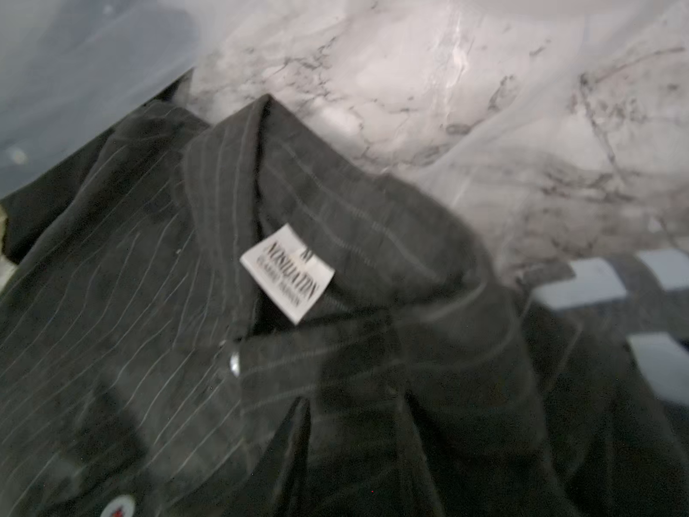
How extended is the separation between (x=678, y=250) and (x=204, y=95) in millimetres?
258

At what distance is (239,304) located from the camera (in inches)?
5.11

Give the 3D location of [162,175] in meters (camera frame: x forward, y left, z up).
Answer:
(0.177, 0.109, 0.047)

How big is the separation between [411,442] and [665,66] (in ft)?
0.476

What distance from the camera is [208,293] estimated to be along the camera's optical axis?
14.8 cm

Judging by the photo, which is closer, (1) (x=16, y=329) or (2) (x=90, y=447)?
(2) (x=90, y=447)

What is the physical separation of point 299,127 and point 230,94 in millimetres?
90

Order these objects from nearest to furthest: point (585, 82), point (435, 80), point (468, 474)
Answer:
point (468, 474) → point (585, 82) → point (435, 80)

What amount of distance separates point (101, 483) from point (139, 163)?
156 mm

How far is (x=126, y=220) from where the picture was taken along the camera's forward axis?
0.176 m

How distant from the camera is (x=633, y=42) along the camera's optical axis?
0.101 metres

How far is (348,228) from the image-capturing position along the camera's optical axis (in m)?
0.115

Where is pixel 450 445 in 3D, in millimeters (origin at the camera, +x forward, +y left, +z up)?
(87, -32, -52)

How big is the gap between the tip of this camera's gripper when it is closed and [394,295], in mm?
40

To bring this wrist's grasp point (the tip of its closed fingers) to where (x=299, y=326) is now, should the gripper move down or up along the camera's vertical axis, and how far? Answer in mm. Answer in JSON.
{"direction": "up", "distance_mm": 23}

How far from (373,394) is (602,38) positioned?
6.07 inches

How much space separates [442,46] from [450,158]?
0.056 meters

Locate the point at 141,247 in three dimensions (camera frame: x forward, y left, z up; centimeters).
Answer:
(16.9, 11.6, 0.6)

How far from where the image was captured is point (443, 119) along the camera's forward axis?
128 mm

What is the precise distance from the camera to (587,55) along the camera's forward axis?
10.7cm

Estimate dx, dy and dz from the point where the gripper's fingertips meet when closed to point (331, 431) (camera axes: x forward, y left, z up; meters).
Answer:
(0.010, 0.008, -0.010)

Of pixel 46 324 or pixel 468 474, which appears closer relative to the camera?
pixel 468 474

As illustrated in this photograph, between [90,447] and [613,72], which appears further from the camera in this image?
[90,447]

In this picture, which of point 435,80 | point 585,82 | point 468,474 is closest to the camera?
point 468,474

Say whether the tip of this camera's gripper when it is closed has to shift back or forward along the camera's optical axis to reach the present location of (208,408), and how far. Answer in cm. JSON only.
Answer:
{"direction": "forward", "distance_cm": 3.8}

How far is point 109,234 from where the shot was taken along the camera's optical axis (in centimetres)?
17.7

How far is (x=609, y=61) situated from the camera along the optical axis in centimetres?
10.4
